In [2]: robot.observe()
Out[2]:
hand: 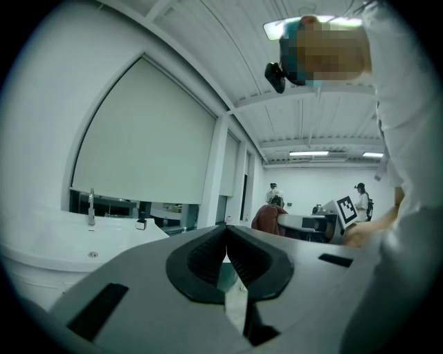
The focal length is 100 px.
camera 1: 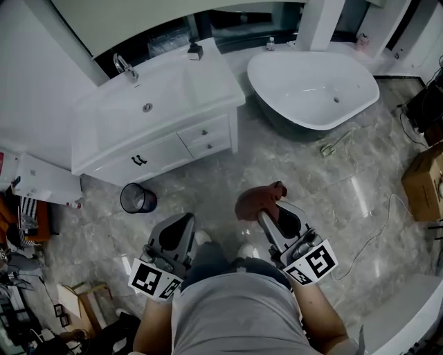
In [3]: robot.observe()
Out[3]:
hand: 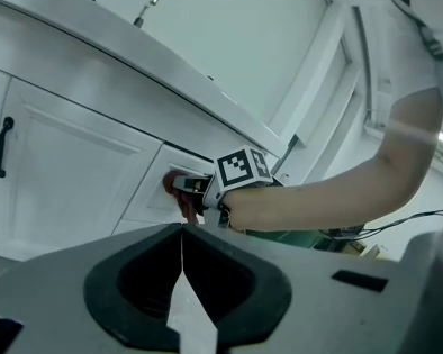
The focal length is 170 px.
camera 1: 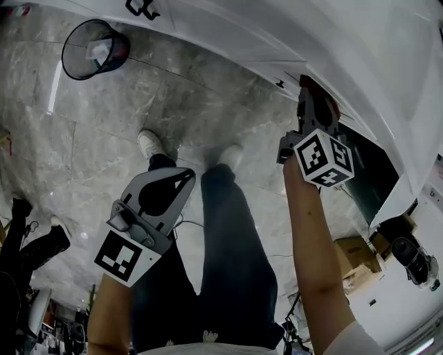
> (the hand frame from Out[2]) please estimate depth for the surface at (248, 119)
2.24 metres.
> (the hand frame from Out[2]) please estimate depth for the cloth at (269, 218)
0.19 metres.
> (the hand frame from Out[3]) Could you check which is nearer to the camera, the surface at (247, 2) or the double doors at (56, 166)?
The double doors at (56, 166).
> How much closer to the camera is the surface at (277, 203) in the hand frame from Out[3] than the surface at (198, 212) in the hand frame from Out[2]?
1.29 metres.
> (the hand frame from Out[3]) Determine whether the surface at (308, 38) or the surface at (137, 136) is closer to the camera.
The surface at (137, 136).
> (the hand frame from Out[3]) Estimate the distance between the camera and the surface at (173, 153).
0.35 metres.
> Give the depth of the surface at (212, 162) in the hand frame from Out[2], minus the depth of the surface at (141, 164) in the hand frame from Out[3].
1.35 metres.
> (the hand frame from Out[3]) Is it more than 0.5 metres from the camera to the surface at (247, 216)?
No.
